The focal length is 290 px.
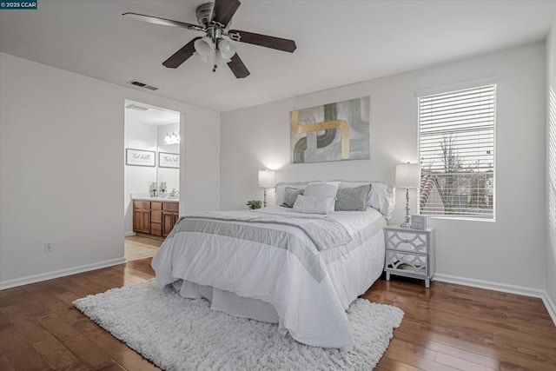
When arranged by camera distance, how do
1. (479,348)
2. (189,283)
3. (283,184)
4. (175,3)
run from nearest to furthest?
(479,348) → (175,3) → (189,283) → (283,184)

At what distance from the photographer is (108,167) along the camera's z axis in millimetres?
3957

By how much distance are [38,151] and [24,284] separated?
1499mm

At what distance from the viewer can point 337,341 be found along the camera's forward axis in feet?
5.90

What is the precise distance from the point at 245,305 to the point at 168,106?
3666 millimetres

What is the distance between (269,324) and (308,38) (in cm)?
257

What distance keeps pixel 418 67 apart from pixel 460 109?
0.70m

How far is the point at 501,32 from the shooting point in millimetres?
2668

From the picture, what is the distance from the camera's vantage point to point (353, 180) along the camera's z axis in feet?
13.0

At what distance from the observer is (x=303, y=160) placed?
444 centimetres

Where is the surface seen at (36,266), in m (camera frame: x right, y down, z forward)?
(-2.77, 0.93, 3.29)

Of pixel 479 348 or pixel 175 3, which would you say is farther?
pixel 175 3

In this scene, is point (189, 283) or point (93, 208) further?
point (93, 208)

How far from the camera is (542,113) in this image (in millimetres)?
2818

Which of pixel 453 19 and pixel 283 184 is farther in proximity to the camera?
pixel 283 184

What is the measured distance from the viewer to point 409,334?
2.06m

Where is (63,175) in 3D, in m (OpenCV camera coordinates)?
(-2.64, -0.13, 3.53)

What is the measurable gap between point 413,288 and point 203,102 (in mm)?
4150

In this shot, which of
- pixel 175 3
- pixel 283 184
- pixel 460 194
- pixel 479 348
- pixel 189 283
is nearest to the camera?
pixel 479 348

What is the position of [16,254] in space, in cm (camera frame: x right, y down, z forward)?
(-288, 76, 315)

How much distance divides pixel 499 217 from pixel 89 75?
5.13 meters

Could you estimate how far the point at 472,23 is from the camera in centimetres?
251

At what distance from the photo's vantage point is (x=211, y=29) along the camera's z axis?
7.20 feet
